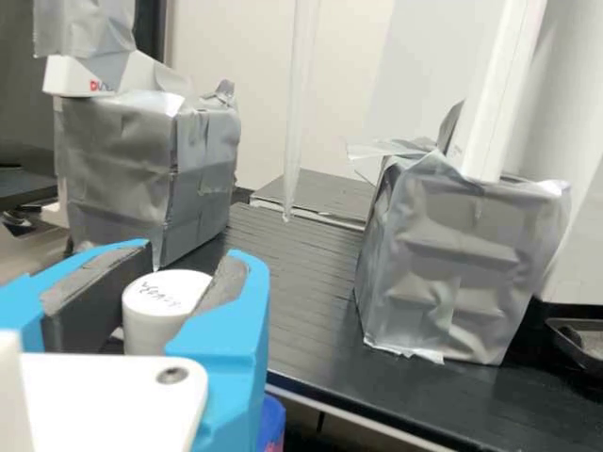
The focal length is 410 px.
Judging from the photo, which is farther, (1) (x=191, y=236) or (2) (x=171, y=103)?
(1) (x=191, y=236)

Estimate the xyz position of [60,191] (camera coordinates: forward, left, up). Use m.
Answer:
(0.330, 0.194, 0.027)

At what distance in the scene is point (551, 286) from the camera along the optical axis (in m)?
0.254

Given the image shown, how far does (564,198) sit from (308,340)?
164mm

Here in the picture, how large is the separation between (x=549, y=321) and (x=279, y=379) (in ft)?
0.567

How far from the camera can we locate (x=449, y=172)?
0.719ft

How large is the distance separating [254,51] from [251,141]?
0.792ft

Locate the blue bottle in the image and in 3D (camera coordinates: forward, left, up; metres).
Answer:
(271, 422), at (0.201, 0.016, -0.096)

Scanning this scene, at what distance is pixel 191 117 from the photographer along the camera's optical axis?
28.8cm

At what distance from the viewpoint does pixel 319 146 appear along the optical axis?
1.137 metres

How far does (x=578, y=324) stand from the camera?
267mm

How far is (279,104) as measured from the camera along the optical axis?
3.733 ft

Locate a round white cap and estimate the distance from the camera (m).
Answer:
[159,319], 0.107 m

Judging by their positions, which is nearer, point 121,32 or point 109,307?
point 109,307

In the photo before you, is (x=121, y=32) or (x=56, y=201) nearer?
(x=121, y=32)

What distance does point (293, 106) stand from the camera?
0.245 metres

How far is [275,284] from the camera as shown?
12.15 inches

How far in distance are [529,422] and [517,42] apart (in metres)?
0.195

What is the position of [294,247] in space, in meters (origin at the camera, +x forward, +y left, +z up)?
(0.384, 0.010, -0.020)
